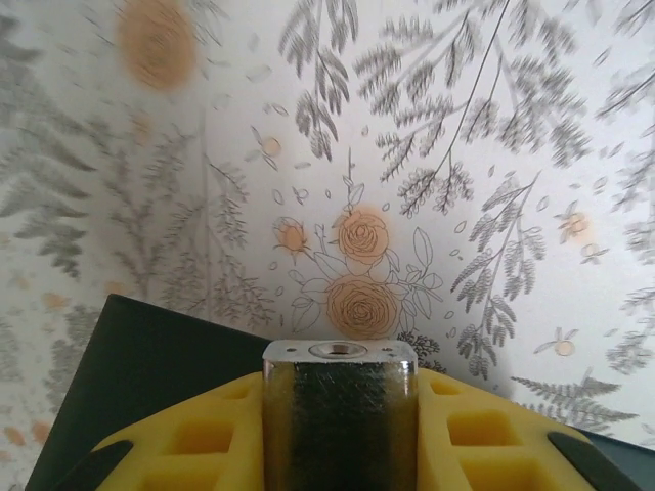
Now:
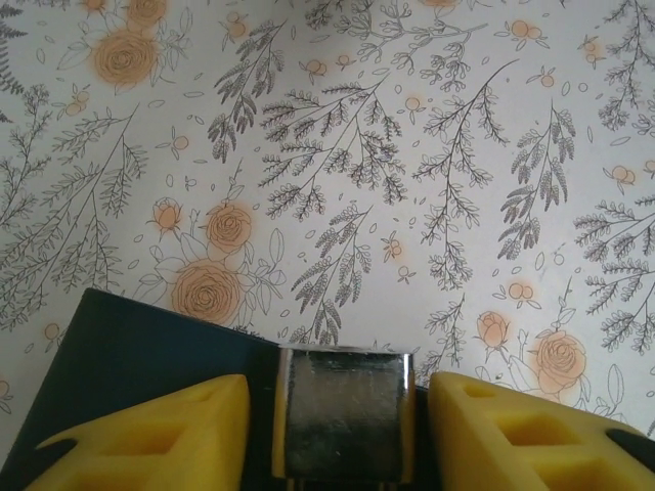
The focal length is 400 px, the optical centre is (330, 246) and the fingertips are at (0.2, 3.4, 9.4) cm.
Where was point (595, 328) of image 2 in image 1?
out of view
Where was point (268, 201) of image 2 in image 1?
[399, 196]
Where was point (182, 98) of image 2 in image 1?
[248, 84]
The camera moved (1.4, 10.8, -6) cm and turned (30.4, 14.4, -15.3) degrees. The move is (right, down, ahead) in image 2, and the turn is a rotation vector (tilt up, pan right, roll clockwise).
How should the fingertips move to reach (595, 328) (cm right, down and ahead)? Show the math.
Match in image 1: out of view, so can't triangulate
Depth ≈ 21.9 cm
Right of the camera ≈ 14.7 cm
Down from the camera ≈ 4.6 cm
From the fingertips = (right, down, depth) - fingertips = (14.7, 4.6, 21.9) - (0.2, 3.4, 9.4) = (14.5, 1.2, 12.5) cm
If I closed now, would that point be between the fingertips? no
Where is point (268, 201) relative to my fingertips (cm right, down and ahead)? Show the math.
Match in image 1: (399, 196)
Lens distortion: small
Without the rotation = (399, 196) rotated by (-30.4, -14.4, 15.3) degrees = (279, 424)
Parallax in y = 424 - 201 = 223 px
Pixels from centre = 424 - 246 = 178 px
Depth = (focal length · move down - pixels from centre · move ahead) / parallax = (400 · 10.8 - 178 · (-6)) / 223 = (4320 - (-1068)) / 223 = 5388 / 223 = 24.2 cm
Right of the camera = (x - centre x) · depth / focal length = (268 - 330) · 24.2 / 400 = -3.8 cm
Down from the camera = (y - centre y) · depth / focal length = (201 - 246) · 24.2 / 400 = -2.7 cm
From the fingertips = (right, down, depth) - fingertips = (-3.8, -2.7, 24.2) - (0.2, 3.4, 9.4) = (-4.0, -6.1, 14.8) cm
If I closed now, would that point be between the fingertips? no
